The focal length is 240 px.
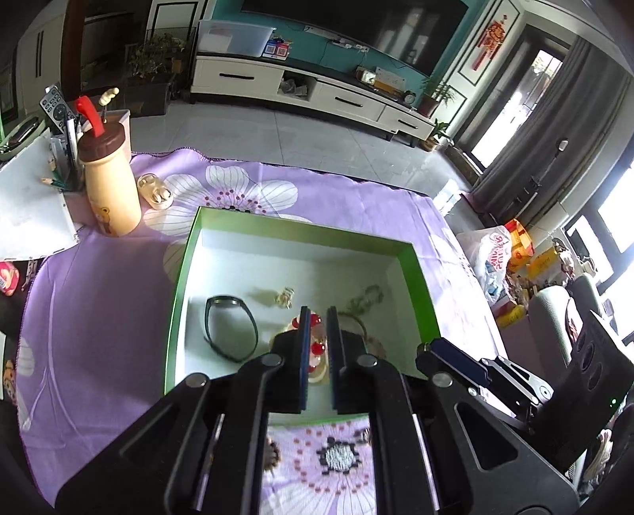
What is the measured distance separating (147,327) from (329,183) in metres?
0.396

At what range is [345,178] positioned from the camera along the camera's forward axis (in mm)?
500

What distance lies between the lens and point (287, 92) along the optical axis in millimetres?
1480

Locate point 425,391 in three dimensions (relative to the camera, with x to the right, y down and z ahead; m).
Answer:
(0.036, 0.046, 0.065)

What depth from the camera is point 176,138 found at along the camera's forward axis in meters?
1.076

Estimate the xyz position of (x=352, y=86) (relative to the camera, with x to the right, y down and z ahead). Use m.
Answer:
(0.261, -1.197, 1.470)

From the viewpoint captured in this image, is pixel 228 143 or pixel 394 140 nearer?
pixel 228 143

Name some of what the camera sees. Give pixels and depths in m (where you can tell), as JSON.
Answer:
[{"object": "green box", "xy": [180, 277], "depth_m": 0.187}, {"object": "brown lid", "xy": [102, 142]}, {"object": "black band", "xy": [230, 333]}, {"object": "wooden bead bracelet", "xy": [272, 452]}]

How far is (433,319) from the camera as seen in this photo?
0.259 m

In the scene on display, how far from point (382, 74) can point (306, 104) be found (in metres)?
0.786

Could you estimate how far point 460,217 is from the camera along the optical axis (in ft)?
5.466

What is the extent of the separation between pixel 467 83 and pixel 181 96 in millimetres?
2653

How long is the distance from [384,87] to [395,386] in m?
2.257

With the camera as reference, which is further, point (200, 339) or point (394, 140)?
point (394, 140)

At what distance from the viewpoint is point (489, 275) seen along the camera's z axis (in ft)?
3.029

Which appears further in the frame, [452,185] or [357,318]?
[452,185]

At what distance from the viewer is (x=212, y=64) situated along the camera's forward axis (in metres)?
1.104

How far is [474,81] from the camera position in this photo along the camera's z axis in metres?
1.692
